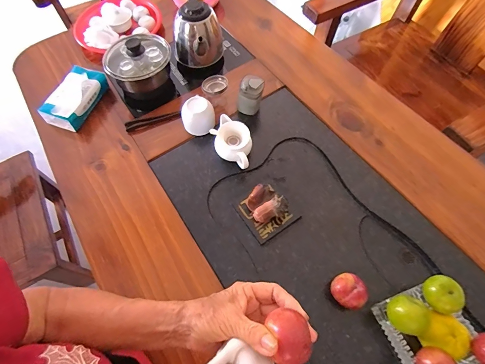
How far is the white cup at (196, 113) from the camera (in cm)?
67.7
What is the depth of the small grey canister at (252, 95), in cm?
68.6
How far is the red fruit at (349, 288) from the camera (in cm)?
49.5
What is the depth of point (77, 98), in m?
0.698
